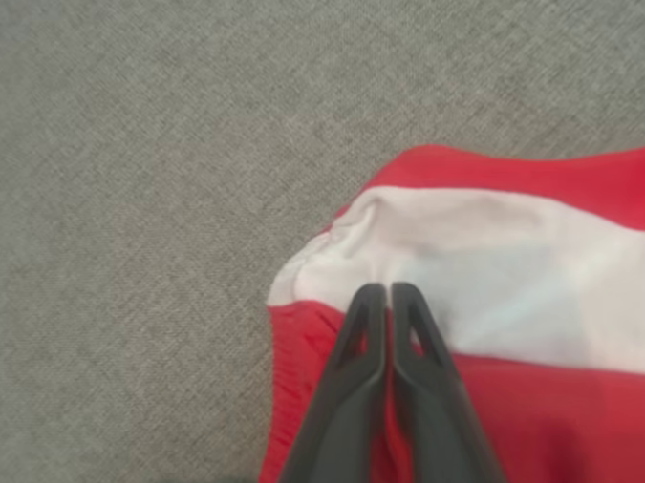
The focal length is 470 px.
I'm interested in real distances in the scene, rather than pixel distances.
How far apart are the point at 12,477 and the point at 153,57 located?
0.14m

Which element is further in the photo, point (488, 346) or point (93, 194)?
point (93, 194)

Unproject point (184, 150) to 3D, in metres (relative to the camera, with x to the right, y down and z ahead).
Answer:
(-0.041, -0.028, 0.153)

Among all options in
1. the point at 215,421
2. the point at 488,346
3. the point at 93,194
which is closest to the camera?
the point at 488,346

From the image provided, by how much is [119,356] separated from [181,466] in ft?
0.12

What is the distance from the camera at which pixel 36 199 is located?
0.17 metres

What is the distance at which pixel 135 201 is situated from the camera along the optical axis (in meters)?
0.15

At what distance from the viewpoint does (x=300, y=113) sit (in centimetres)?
14.5

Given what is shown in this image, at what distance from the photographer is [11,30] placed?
18.8cm

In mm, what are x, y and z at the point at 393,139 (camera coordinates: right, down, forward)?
(21, -29, 136)

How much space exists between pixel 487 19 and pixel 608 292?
0.286 ft

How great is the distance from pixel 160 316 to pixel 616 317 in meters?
0.12

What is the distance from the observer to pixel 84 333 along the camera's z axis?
0.487ft

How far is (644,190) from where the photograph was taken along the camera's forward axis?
0.367 feet

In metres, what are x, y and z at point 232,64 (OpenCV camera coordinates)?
(-0.027, -0.056, 0.156)

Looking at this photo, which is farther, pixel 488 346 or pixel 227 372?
pixel 227 372

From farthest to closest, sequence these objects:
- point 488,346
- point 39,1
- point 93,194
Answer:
point 39,1 → point 93,194 → point 488,346

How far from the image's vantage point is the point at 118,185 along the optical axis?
15.7cm

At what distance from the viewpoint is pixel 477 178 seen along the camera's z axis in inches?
4.66

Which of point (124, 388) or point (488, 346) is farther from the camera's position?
point (124, 388)

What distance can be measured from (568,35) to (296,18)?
0.08 m

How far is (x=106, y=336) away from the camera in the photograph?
14.6cm
